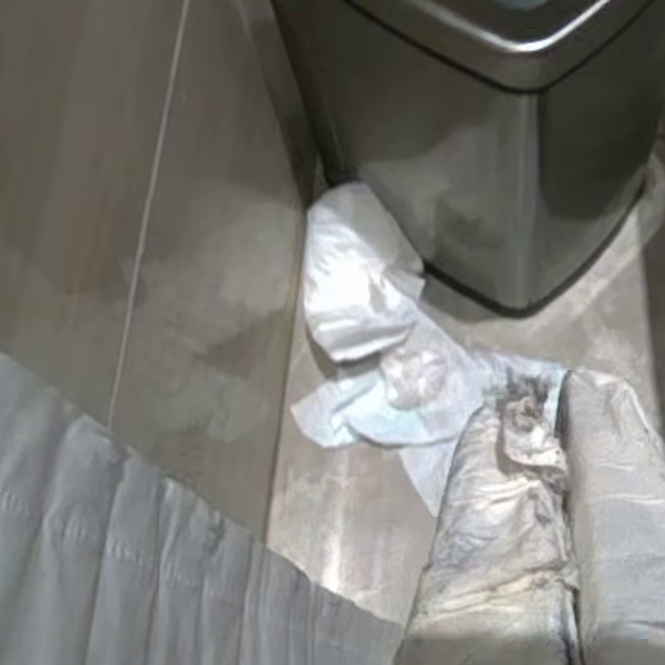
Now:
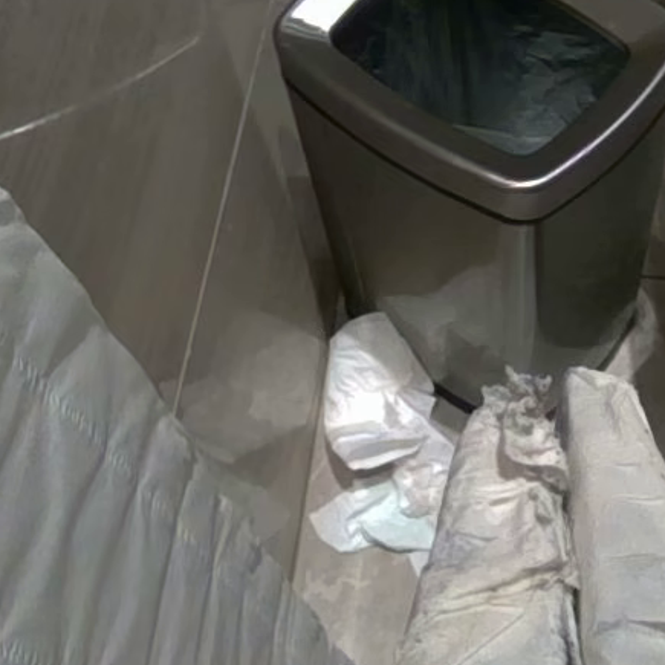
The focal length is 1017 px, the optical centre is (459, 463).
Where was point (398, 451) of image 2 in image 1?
[384, 339]
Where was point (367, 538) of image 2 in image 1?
[353, 433]
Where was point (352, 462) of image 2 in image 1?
[335, 352]
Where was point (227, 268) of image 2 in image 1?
[183, 143]
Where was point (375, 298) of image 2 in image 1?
[356, 163]
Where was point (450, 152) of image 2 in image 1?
[439, 3]
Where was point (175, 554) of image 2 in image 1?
[103, 579]
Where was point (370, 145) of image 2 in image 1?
out of view
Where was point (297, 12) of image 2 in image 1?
out of view
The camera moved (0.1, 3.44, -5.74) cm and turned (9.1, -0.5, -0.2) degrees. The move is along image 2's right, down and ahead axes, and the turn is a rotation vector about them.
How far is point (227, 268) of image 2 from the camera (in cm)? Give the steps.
Same point in image 1: (183, 143)
Lens distortion: small
Without the rotation = (183, 143) rotated by (-9.1, 0.5, 0.2) degrees = (203, 313)
Shift in y = 313 − 268 = 45 px
Pixels from centre = 313 − 463 = -150 px
Depth = (focal length × move down − pixels from centre × move ahead) ÷ shift = (1017 × 3.44 − (-150) × (-5.74)) ÷ 45 = (3498.48 − 861) ÷ 45 = 2637.48 ÷ 45 = 58.6 cm
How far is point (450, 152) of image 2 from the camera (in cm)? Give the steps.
Same point in image 1: (439, 3)
Lens distortion: small
Without the rotation = (439, 3) rotated by (-9.1, 0.5, 0.2) degrees = (450, 186)
Shift in y = 186 − 152 = 34 px
Pixels from centre = 186 − 463 = -277 px
Depth = (focal length × move down − pixels from centre × move ahead) ÷ shift = (1017 × 3.44 − (-277) × (-5.74)) ÷ 34 = (3498.48 − 1589.98) ÷ 34 = 1908.5 ÷ 34 = 56.1 cm
